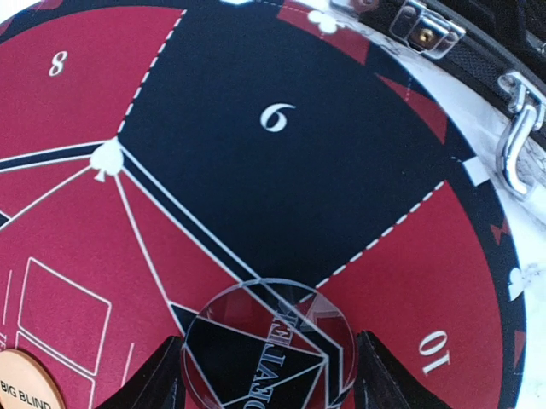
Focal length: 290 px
Q1. What's the depth to the point at (510, 309), in millimeters?
A1. I'd say 99 mm.

Q2. Please determine how far apart the point at (445, 210) and the point at (283, 27) are. Use millimeters.
A2. It's about 102 mm.

Q3. Quick one: depth of the point at (467, 284), in millimeters?
A3. Close to 100 mm.

Q4. Depth to the point at (445, 210), please. Use millimeters.
A4. Approximately 104 mm.

Q5. How far away from the viewer does the point at (283, 27) sit, in millimeters?
A5. Around 112 mm.

Q6. Could you estimate how far the point at (236, 133) is from the camera, in millimeters?
A6. 105 mm.

